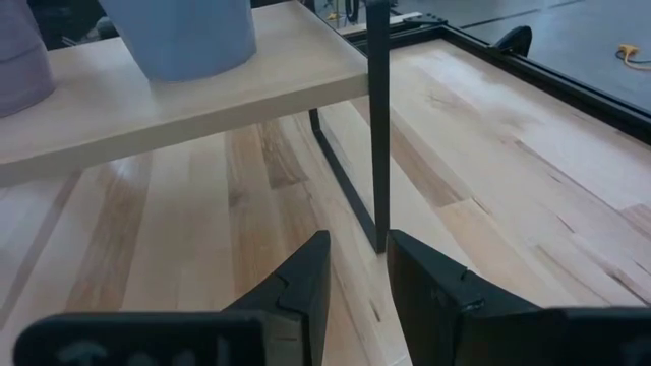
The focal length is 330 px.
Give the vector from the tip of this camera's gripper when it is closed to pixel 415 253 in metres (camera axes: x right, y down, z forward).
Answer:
(0.013, -0.001, -0.024)

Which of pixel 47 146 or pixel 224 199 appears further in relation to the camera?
pixel 224 199

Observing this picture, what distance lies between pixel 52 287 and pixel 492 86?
526 mm

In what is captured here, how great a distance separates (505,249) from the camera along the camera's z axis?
24.6 cm

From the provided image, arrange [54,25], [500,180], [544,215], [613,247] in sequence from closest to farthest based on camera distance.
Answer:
1. [613,247]
2. [544,215]
3. [500,180]
4. [54,25]

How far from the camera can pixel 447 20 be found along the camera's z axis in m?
0.601

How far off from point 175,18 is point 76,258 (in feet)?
0.820

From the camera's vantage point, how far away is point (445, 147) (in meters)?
0.350

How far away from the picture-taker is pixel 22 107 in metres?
0.183

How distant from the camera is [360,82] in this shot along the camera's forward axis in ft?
0.541

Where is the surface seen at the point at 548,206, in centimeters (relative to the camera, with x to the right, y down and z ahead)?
(18.5, 1.8, 27.1)

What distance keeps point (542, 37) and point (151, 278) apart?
3.284 meters

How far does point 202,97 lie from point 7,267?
28.7cm

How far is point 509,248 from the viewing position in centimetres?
24.7

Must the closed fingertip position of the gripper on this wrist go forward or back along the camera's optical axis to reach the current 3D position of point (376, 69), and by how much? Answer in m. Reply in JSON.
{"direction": "forward", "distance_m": 0.047}

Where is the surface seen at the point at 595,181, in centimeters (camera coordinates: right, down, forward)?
(23.6, -0.4, 28.6)

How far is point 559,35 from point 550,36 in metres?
0.061

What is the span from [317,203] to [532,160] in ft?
0.699

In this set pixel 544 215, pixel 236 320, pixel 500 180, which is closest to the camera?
pixel 236 320

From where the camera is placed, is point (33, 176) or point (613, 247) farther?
point (613, 247)

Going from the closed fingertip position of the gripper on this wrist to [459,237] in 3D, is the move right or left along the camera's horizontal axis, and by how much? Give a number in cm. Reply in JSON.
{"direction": "right", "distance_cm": 9.5}

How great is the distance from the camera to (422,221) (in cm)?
27.7

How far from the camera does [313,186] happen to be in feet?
1.081

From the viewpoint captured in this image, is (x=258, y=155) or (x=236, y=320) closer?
(x=236, y=320)

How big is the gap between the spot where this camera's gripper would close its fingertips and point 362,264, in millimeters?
150

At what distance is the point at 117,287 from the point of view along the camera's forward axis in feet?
0.869

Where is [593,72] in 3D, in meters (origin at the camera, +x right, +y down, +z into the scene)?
(1.719, -0.727, 2.096)
